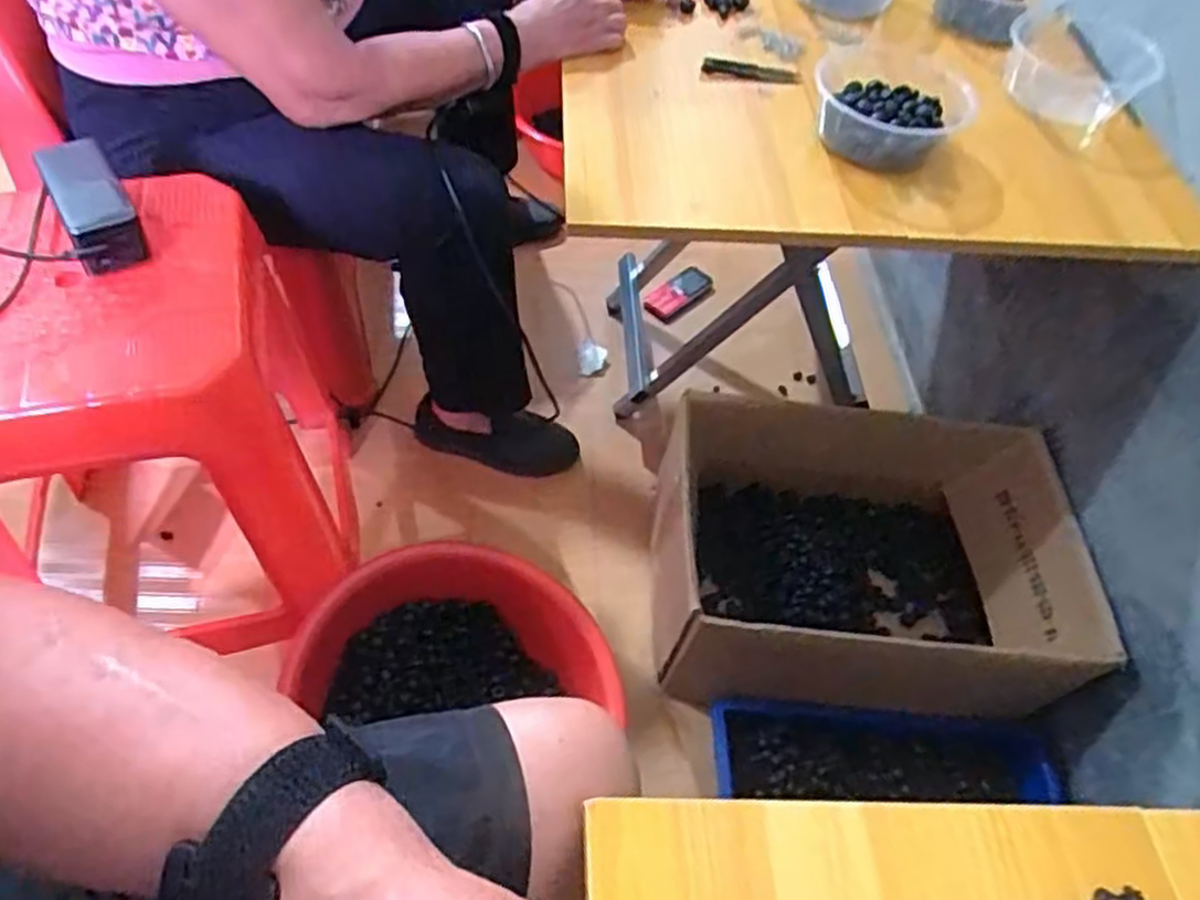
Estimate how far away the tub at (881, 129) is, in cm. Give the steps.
Opposite edges: (818, 107), (977, 107)
Actual size: about 15.6 cm
Size in the image = 977 - 818 = 159 px
Focal length: about 810 px
Depth = focal length * actual size / size in the image = 810 * 15.6 / 159 = 79.5 cm
